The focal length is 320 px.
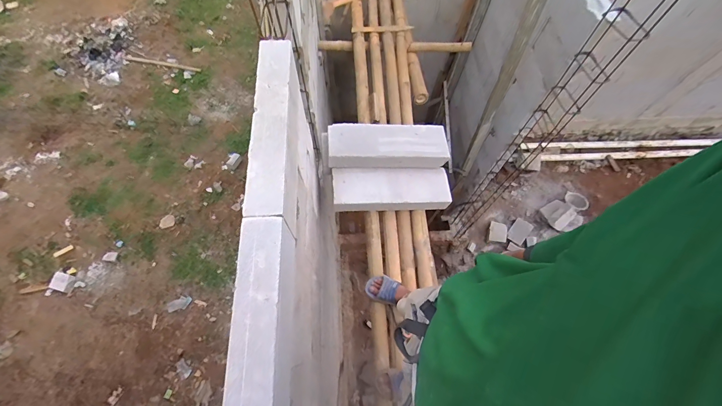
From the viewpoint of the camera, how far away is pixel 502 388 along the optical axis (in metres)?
0.299

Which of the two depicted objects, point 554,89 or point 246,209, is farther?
point 554,89

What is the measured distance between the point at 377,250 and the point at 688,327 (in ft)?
4.664

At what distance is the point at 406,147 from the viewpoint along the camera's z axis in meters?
1.560

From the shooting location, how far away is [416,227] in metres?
1.656

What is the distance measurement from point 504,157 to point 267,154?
6.258 ft

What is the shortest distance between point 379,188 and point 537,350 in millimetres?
1331

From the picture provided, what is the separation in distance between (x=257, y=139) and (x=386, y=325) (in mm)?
983

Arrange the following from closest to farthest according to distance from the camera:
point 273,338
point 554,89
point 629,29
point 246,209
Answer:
point 273,338 < point 246,209 < point 629,29 < point 554,89

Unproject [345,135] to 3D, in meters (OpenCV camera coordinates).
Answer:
(-0.078, -0.329, 1.554)

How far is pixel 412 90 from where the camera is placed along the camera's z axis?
2.028 metres

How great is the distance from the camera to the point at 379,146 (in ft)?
5.062

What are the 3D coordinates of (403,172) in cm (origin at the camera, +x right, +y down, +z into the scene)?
(21.8, -15.3, 162.3)

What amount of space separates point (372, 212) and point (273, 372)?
3.334ft

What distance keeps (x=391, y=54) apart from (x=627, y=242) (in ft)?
6.831

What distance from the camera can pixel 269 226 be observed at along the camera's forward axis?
75.8cm

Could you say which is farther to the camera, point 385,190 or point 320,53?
point 320,53

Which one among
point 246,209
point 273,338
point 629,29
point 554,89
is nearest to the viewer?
point 273,338

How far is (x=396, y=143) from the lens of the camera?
1566 mm

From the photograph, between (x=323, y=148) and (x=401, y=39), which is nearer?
(x=323, y=148)

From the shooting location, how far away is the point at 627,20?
4.264 feet

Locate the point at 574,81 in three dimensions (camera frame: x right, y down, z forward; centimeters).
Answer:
(111.2, -63.4, 165.6)

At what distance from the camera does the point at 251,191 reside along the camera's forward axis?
0.786 m
